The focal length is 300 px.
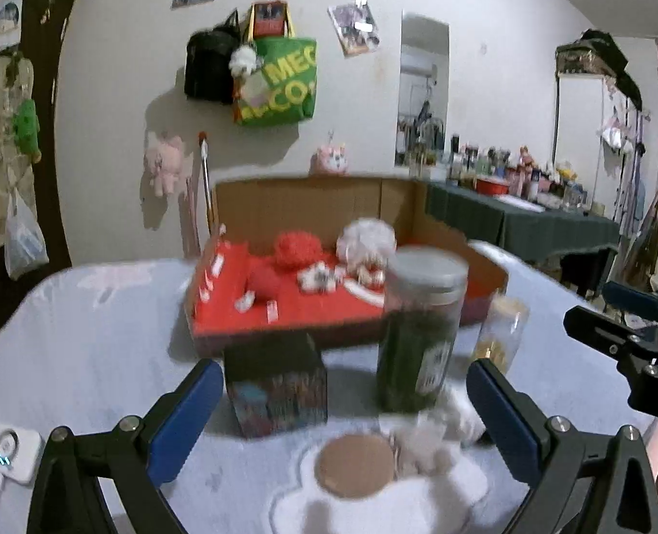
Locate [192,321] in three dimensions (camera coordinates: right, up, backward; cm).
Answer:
(-12.5, -4.9, -24.6)

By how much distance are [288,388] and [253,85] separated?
3.627ft

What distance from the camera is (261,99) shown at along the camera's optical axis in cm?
97.0

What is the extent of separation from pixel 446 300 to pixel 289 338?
0.113 m

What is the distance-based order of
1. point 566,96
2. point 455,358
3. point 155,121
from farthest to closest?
point 566,96
point 155,121
point 455,358

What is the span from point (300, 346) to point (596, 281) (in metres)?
1.992

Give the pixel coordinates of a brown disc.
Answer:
[355,465]

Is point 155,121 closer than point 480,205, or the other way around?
point 480,205

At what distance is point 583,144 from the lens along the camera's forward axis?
128.8 cm

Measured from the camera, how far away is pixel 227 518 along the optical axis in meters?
0.128

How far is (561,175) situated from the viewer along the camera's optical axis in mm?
1347

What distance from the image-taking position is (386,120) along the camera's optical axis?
1.291m

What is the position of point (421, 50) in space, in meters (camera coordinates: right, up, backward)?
(0.452, 1.112, -1.158)

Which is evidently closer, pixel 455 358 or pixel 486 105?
pixel 455 358

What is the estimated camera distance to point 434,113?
1.319m

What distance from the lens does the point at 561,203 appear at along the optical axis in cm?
108.3

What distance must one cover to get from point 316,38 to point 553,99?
5.580ft

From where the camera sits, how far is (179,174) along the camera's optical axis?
1122mm
